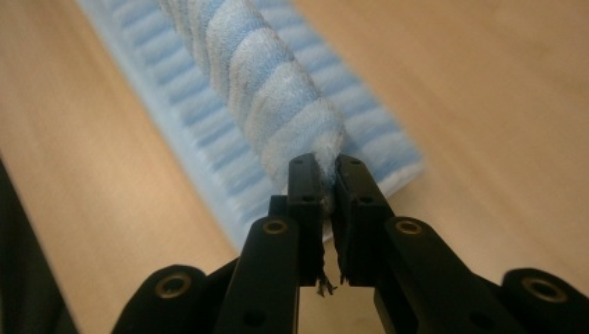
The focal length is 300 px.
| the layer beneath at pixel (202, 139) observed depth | 188 millimetres |
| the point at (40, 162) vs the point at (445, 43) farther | the point at (445, 43) |
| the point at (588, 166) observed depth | 197 millimetres |
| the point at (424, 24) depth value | 228 millimetres |
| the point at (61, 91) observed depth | 207 millimetres |
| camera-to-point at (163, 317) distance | 51 millimetres |
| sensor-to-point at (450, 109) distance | 207 millimetres |
